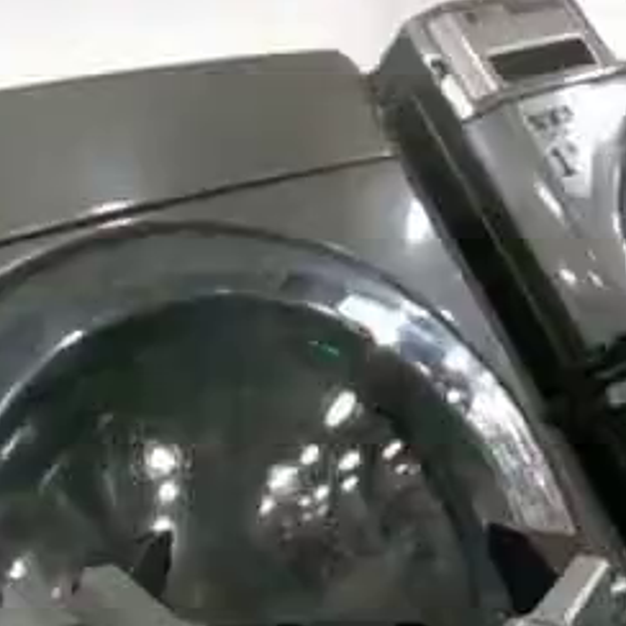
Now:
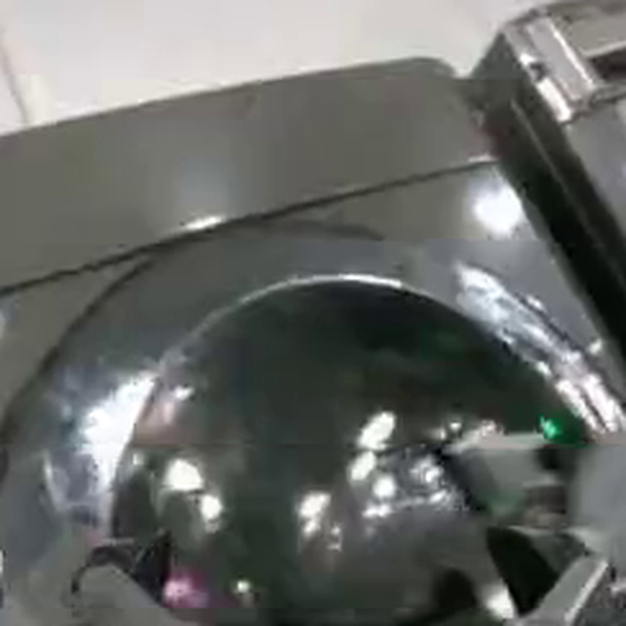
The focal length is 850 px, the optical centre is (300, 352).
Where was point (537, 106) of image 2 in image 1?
[439, 103]
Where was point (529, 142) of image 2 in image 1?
[430, 139]
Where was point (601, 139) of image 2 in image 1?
[500, 138]
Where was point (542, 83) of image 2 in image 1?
[444, 80]
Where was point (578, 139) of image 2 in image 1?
[478, 138]
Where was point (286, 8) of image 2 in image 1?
[201, 0]
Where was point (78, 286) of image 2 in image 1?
out of view
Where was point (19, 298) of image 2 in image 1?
out of view
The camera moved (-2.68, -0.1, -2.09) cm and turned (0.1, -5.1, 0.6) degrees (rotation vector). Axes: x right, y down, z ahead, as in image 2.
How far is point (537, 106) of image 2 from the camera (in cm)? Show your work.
Match in image 1: (439, 103)
Lens distortion: small
Corrected for the turn = (439, 103) rotated by (-0.1, 5.1, -0.6) degrees = (515, 98)
Parallax in x = 515 − 537 = -22 px
Pixels from centre = 515 − 300 = 215 px
Depth = (focal length × move right − pixels from centre × move ahead) ÷ parallax = (850 × (-2.68) − 215 × (-2.09)) ÷ (-22) = (-2278 − (-449.35)) ÷ (-22) = -1828.65 ÷ (-22) = 83.1 cm
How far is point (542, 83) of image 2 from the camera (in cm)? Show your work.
Match in image 1: (444, 80)
Lens distortion: small
Corrected for the turn = (444, 80) rotated by (-0.1, 5.1, -0.6) degrees = (520, 75)
Parallax in x = 520 − 542 = -22 px
Pixels from centre = 520 − 300 = 220 px
Depth = (focal length × move right − pixels from centre × move ahead) ÷ parallax = (850 × (-2.68) − 220 × (-2.09)) ÷ (-22) = (-2278 − (-459.8)) ÷ (-22) = -1818.2 ÷ (-22) = 82.6 cm
